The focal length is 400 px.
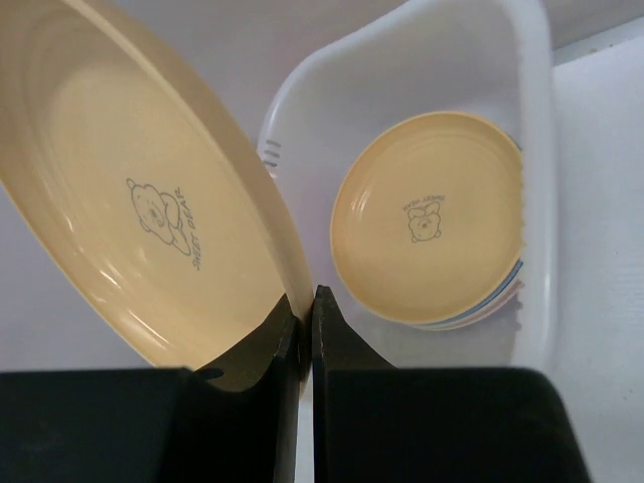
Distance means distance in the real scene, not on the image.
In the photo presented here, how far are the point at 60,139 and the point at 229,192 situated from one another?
10.2 centimetres

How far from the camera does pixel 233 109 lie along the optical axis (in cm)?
54.7

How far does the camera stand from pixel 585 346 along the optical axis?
0.312 meters

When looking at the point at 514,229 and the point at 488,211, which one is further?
the point at 488,211

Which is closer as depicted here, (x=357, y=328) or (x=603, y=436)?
(x=603, y=436)

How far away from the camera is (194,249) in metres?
0.164

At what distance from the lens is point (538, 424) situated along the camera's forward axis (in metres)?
0.030

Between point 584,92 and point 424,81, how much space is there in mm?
141

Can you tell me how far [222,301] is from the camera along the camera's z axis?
173 mm

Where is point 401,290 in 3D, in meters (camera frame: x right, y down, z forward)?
(0.072, 0.042, 0.369)

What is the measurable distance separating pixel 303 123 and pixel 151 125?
31.5 centimetres

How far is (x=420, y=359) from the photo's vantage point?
407mm

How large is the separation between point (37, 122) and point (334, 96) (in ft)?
0.983

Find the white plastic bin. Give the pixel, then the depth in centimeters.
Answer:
(538,152), 22.2 centimeters

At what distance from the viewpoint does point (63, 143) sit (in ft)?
0.578

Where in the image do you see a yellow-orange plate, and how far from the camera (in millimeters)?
[142, 211], 173 millimeters

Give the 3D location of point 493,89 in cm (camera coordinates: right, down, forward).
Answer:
(16.1, -14.8, 37.6)

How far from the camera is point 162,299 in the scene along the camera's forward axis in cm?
20.3

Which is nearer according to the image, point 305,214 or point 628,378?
point 628,378
